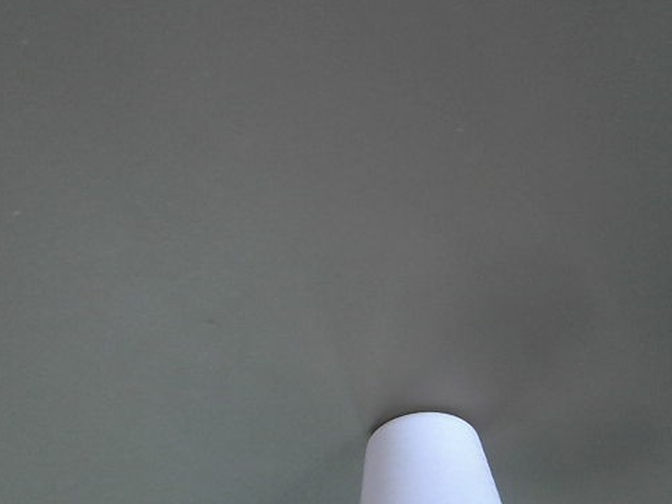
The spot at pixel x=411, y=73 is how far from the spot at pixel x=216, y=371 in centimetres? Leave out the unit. 16.6
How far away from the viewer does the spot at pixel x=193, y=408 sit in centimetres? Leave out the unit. 31.2
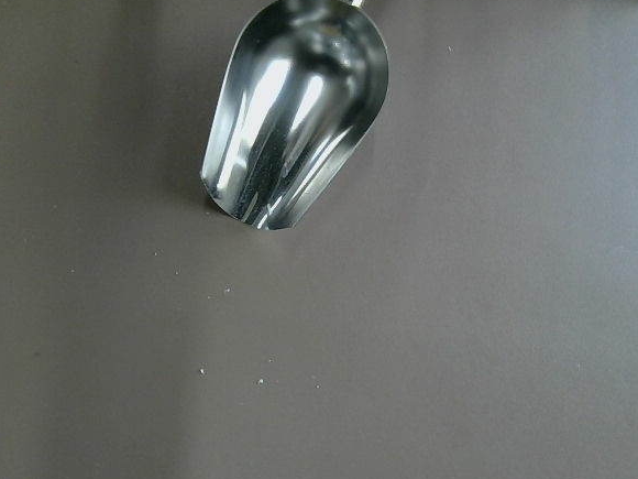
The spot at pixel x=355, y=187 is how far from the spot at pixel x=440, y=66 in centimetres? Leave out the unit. 10.6
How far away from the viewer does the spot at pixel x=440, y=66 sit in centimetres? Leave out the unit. 36.2
